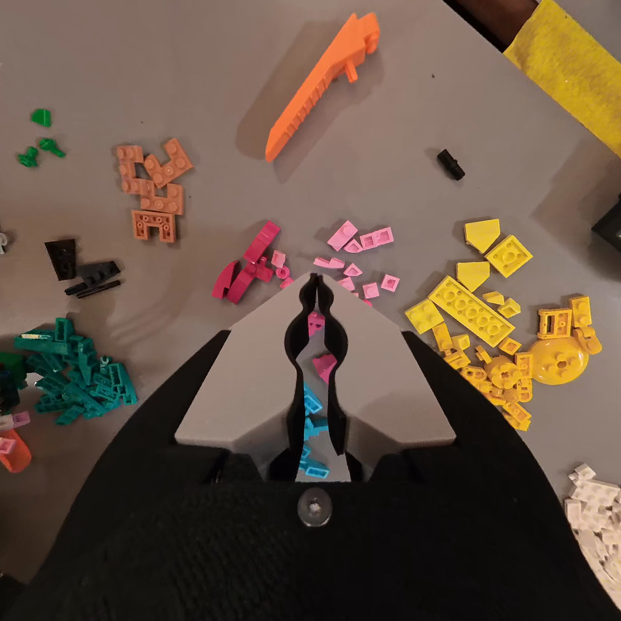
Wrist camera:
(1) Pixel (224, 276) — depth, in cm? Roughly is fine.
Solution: Approximately 17 centimeters.
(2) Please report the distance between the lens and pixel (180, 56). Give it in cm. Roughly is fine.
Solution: Approximately 14 centimeters.
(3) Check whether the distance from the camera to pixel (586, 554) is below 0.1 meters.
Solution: No.
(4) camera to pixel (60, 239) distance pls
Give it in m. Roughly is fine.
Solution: Approximately 0.19 meters.
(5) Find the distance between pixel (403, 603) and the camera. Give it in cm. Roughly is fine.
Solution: Approximately 4 centimeters.
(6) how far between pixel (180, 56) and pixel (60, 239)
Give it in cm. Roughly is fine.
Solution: Approximately 13 centimeters.
